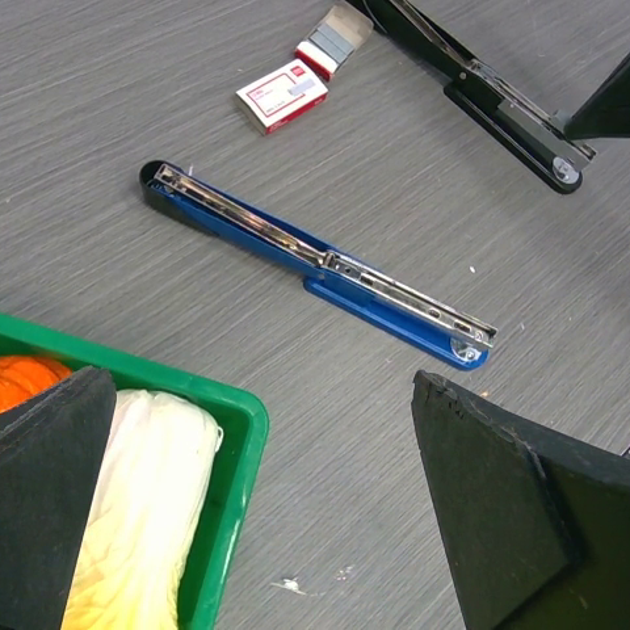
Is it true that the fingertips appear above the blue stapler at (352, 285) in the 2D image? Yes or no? no
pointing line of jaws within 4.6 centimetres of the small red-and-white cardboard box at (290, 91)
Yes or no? no
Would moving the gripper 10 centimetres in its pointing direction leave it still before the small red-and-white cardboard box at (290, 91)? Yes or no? yes
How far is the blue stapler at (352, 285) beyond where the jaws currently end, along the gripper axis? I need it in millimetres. 172 millimetres
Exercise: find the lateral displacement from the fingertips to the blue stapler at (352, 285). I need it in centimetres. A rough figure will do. 6 centimetres to the right
